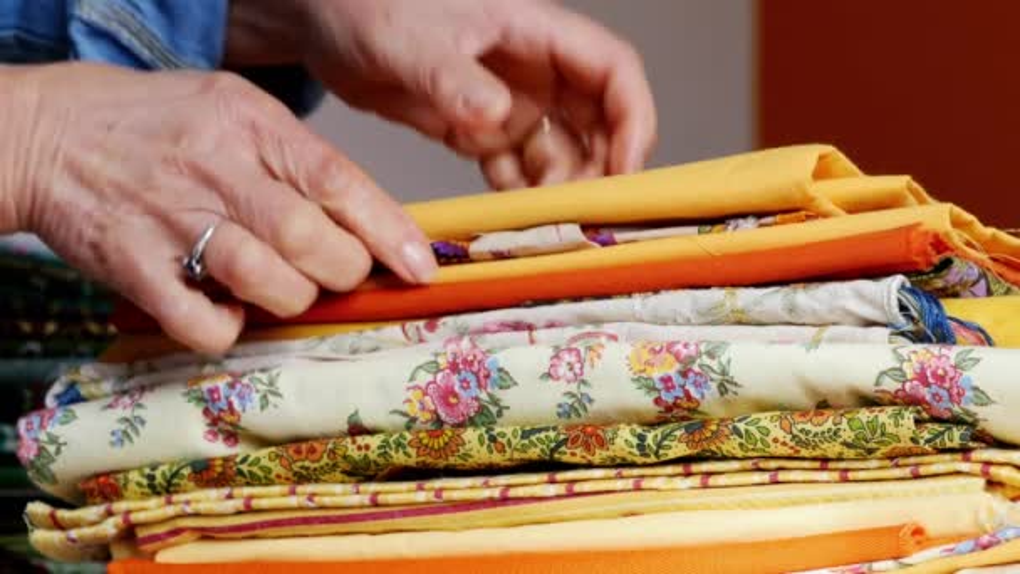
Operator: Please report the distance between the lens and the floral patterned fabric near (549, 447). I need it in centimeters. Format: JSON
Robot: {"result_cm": 107.1}
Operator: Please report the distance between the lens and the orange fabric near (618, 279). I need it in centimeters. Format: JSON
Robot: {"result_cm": 111.1}
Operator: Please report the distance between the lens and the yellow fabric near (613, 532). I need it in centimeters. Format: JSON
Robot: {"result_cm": 105.1}
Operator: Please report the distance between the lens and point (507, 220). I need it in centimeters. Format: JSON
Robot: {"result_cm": 116.1}
